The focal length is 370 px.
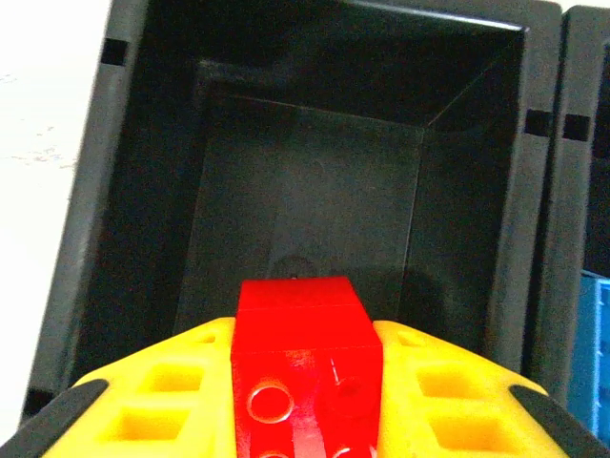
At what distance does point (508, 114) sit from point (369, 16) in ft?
0.15

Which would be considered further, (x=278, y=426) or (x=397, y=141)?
(x=397, y=141)

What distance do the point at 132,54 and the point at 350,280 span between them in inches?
4.71

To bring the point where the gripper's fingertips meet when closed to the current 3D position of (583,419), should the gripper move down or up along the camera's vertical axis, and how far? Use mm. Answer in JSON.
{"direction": "down", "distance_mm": 34}

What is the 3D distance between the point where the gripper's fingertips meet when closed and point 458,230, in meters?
0.06

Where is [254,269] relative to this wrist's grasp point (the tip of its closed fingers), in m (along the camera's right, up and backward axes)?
(-0.023, 0.011, -0.073)

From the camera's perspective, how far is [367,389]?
62 millimetres

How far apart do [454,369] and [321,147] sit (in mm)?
123

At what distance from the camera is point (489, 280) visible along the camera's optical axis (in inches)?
3.86

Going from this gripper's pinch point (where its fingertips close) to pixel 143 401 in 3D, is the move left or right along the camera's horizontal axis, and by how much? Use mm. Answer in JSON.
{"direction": "left", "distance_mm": 26}

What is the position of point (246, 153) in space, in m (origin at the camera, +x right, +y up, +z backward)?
(-0.026, 0.034, -0.171)

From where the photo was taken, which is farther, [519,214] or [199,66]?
[199,66]

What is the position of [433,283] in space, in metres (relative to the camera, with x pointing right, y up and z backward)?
(0.048, -0.021, -0.137)

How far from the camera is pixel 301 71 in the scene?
13.8cm

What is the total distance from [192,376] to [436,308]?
0.297 ft

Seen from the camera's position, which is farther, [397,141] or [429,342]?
[397,141]

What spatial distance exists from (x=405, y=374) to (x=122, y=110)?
0.09 m

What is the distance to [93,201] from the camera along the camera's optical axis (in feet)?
0.31

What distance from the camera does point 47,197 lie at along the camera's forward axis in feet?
0.57

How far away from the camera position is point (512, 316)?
0.305 feet

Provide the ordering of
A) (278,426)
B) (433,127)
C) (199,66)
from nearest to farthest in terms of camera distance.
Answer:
(278,426)
(199,66)
(433,127)

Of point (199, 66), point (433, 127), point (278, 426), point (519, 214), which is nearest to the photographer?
point (278, 426)

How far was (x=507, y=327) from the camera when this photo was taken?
9.3 centimetres

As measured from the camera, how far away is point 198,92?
0.483 feet

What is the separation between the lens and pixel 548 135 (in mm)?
97

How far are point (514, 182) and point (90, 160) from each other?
109mm

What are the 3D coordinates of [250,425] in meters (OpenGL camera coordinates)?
(-0.009, -0.033, -0.062)
